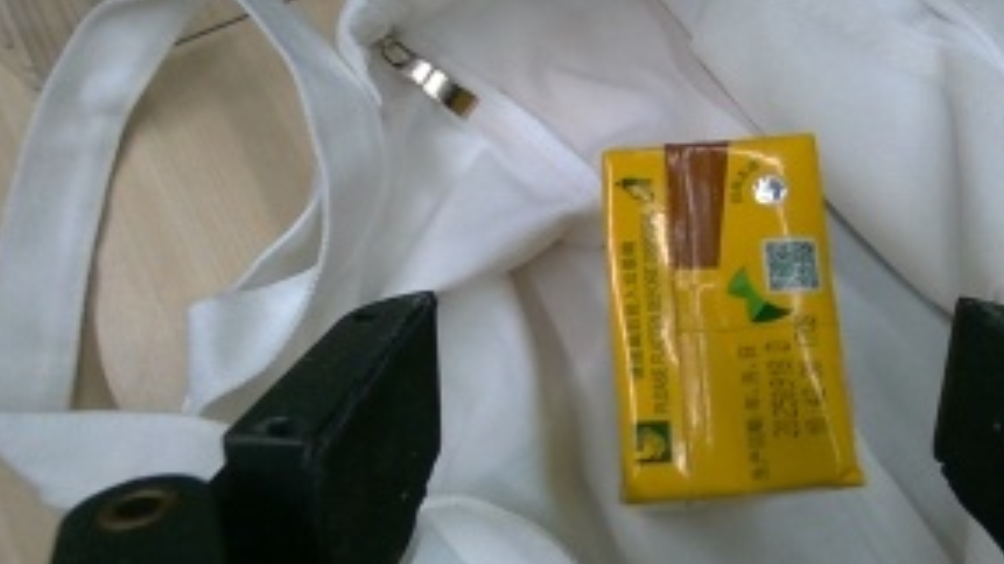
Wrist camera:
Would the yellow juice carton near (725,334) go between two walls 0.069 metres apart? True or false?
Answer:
True
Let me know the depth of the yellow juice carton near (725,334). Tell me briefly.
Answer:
Close to 0.129 metres.
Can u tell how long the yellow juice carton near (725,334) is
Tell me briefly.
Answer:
Roughly 0.061 metres at its longest.
